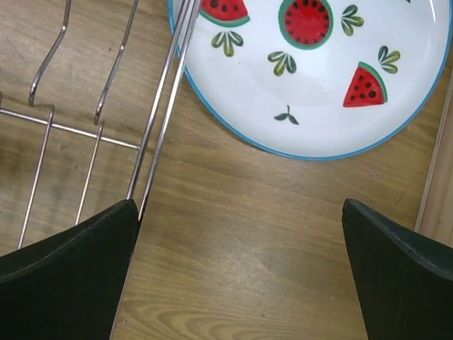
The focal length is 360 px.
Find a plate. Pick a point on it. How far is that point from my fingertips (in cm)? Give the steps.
Where the fingertips would meet: at (238, 208), depth: about 14.9 cm
Plate: at (318, 49), depth: about 26.4 cm
Ahead = object depth - fingertip depth = 26.4 - 14.9 = 11.5 cm
Right of the fingertips: about 5.4 cm
Down from the fingertips: about -10.2 cm
Total distance = sqrt(ahead^2 + right^2 + down^2) = sqrt(11.5^2 + 5.4^2 + (-10.2)^2) = 16.3 cm
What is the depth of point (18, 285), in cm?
7.5
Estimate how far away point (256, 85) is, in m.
0.258
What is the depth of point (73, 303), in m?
0.097
